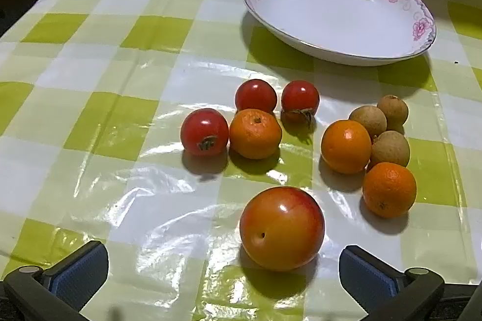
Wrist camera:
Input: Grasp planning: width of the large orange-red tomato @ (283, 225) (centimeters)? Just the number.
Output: 4.2
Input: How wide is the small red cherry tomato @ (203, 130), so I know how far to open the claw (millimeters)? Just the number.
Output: 29
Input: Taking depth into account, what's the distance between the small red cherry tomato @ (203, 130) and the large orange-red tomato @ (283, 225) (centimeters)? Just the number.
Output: 7.9
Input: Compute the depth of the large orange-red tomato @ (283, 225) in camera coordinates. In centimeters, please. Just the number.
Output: 17.1
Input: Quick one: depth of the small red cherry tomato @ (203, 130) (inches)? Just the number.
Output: 8.6
